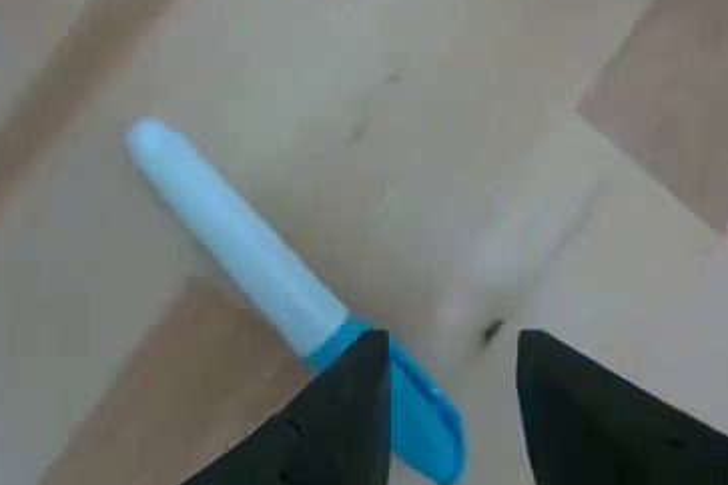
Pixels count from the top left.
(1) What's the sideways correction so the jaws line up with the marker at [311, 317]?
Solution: Left 2.5 centimeters
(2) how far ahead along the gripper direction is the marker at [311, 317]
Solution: 1.3 centimeters
